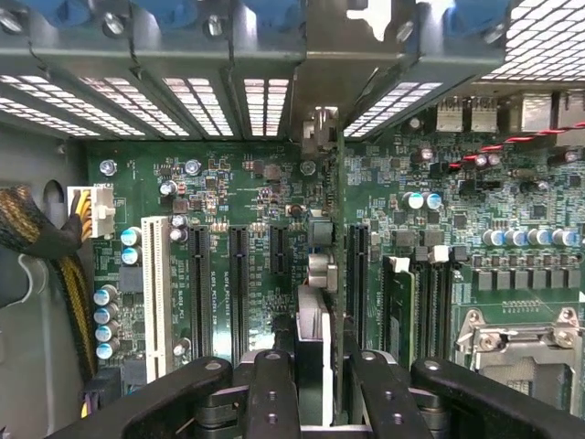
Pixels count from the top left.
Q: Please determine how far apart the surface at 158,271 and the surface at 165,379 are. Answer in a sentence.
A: In the real scene, the surface at 158,271 and the surface at 165,379 are separated by 8.5 cm, point to point.
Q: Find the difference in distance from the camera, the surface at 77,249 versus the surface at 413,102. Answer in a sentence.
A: Taking the surface at 413,102 as the reference, the surface at 77,249 is farther away by 2.0 cm.
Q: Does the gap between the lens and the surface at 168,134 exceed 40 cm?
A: No
